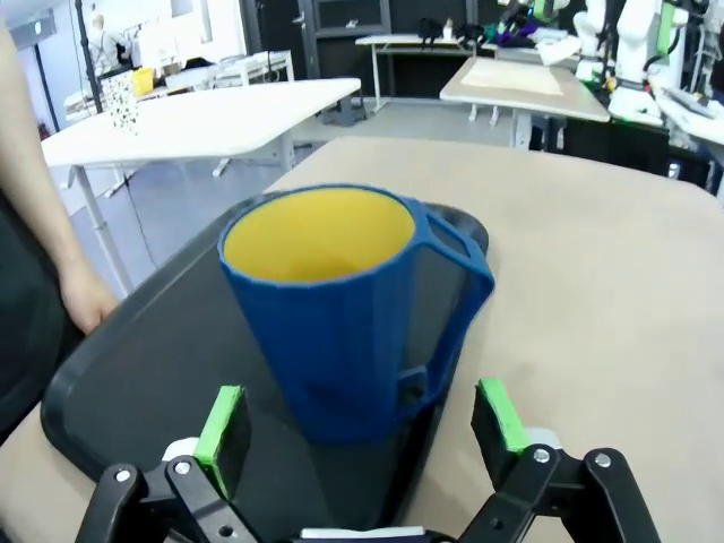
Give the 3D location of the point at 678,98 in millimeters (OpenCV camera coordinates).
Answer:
(1515, -859, 1393)

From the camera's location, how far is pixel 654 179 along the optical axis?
463 millimetres

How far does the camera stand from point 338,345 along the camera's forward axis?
14.3 cm

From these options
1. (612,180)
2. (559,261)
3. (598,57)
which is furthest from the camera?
(598,57)

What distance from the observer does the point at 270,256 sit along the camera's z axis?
0.554 ft

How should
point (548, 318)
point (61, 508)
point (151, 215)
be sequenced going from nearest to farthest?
point (61, 508) → point (548, 318) → point (151, 215)

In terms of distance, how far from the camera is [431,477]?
0.629ft

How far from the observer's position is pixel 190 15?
3.177m

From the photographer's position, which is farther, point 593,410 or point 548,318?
point 548,318

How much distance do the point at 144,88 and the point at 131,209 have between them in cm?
90.7

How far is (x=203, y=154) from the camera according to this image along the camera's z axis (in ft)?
2.319

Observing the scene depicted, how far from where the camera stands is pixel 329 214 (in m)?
0.173

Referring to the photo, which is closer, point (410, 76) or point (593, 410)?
point (593, 410)

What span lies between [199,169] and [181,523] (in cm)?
344.8

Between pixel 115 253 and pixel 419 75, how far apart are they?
141.78 inches

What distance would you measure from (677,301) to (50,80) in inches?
217.80

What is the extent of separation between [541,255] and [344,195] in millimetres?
237

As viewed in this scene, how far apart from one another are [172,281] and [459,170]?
0.356m

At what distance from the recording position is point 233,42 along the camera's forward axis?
471.0cm

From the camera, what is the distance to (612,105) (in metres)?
1.202

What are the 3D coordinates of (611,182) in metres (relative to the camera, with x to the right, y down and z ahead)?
(0.324, -0.124, 0.452)

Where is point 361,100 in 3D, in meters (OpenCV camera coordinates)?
(0.001, -1.842, 3.956)
